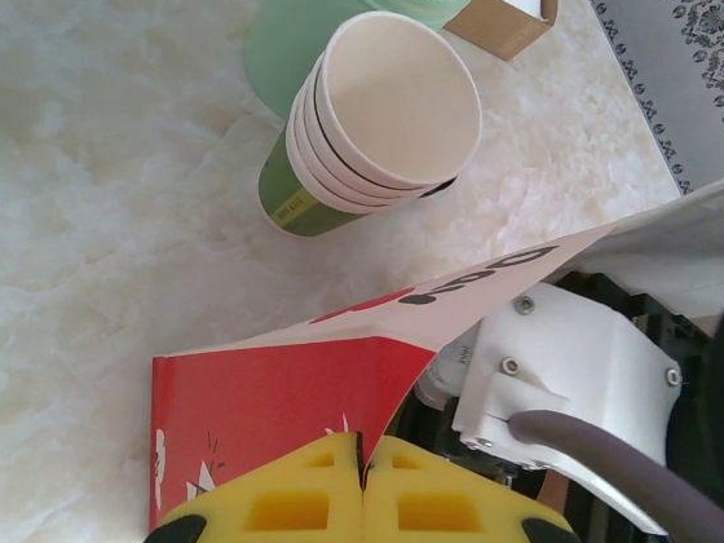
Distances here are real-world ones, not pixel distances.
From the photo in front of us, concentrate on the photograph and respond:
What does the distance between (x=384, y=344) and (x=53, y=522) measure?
279mm

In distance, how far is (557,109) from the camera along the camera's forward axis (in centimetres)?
54.0

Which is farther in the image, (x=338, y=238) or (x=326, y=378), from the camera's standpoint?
(x=338, y=238)

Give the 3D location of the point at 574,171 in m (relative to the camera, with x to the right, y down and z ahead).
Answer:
(0.223, -0.105, 0.533)

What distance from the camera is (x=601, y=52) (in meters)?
0.60

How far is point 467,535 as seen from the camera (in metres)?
0.06

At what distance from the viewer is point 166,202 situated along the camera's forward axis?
334mm

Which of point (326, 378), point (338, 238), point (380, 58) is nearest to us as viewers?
point (326, 378)

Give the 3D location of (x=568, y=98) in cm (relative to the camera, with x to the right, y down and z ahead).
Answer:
(22.4, -18.7, 55.2)

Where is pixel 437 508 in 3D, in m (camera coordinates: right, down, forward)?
(0.011, 0.034, 0.072)

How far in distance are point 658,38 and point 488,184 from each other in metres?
0.38

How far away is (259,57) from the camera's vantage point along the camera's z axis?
0.36 m

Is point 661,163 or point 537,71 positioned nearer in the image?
point 537,71

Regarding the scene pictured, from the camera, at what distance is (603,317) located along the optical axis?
0.14 meters

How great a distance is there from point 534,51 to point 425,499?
0.57m

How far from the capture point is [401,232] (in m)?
0.42

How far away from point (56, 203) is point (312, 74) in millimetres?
179

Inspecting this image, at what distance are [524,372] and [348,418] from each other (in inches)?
2.41

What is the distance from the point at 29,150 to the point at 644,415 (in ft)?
1.12

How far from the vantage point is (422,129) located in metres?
0.26

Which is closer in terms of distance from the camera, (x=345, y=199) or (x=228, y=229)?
(x=345, y=199)

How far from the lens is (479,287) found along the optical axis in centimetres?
12.9

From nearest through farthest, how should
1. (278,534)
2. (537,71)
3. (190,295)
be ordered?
1. (278,534)
2. (190,295)
3. (537,71)
